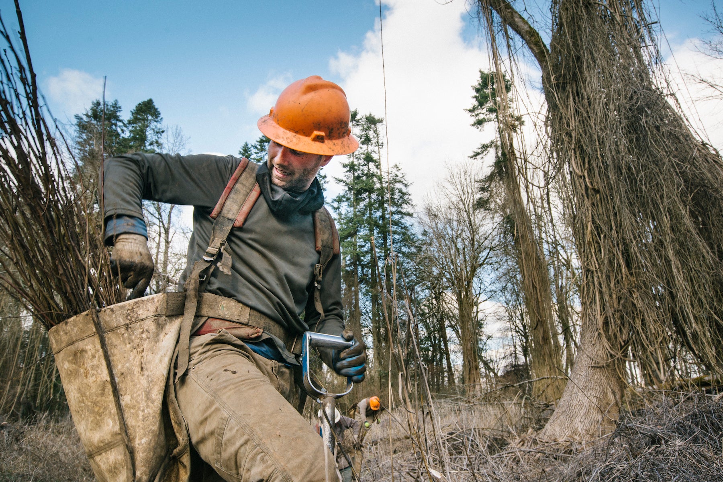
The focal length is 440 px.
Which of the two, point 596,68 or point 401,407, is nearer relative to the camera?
point 401,407

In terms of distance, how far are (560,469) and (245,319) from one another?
8.51ft

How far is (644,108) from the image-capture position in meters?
4.06

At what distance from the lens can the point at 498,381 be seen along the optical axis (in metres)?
13.9

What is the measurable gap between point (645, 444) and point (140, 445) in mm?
3055

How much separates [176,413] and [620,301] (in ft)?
13.1

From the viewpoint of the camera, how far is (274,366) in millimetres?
1912

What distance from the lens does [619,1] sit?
4430 millimetres

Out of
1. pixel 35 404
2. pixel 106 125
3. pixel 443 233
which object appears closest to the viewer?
pixel 35 404

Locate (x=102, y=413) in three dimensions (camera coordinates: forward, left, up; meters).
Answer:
(1.54, 0.91, -0.61)

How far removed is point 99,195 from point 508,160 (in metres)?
4.46

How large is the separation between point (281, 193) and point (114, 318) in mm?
898

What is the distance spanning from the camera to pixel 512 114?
4.95 m

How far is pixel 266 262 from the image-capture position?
2.04 meters

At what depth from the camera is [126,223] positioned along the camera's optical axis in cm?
176

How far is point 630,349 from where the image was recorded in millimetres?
4023

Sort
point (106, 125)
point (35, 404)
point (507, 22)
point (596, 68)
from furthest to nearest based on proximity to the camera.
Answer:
point (106, 125) > point (35, 404) > point (507, 22) > point (596, 68)

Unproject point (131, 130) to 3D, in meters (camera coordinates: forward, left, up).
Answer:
(17.17, 9.01, 4.34)

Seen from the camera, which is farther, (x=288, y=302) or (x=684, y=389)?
(x=684, y=389)

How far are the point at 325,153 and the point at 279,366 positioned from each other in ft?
3.42

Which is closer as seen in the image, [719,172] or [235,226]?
[235,226]

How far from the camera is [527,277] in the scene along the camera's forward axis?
580 cm

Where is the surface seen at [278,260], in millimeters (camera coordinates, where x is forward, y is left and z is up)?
(2062, 391, -92)
